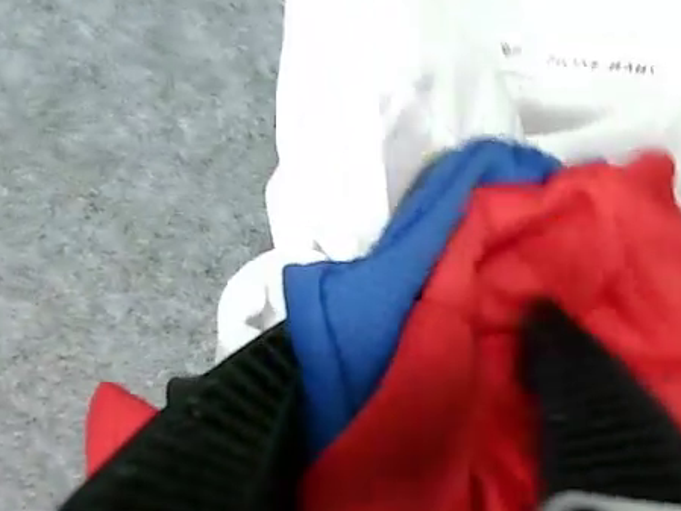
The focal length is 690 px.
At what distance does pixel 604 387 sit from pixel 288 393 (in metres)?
0.05

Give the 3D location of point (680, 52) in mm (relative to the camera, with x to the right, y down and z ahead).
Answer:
(81, -49, 159)

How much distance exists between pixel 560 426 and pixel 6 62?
15.5cm

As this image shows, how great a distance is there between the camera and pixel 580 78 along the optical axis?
161mm

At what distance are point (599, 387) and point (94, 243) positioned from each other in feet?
0.42

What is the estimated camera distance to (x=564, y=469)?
8.6 centimetres

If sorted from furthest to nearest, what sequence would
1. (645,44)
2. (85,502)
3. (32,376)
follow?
(32,376) > (645,44) > (85,502)

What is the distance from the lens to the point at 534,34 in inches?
6.34

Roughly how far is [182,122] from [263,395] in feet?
0.30

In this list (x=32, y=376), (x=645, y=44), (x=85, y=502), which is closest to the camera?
(x=85, y=502)

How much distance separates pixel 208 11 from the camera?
0.549ft

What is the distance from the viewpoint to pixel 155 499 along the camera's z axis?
8.5cm

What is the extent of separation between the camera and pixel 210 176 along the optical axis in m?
0.18

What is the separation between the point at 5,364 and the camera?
0.19 metres

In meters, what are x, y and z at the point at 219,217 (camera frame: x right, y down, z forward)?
(-0.031, -0.010, 0.178)

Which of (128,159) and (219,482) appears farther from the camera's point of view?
(128,159)

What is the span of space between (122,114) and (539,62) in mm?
103

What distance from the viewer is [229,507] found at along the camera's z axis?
8.4 cm

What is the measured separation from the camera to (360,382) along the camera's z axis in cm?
11.8

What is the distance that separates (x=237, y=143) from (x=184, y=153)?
0.01 meters

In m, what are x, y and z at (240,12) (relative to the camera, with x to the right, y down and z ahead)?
(-0.025, -0.059, 0.167)

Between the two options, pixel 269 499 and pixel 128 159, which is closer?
pixel 269 499
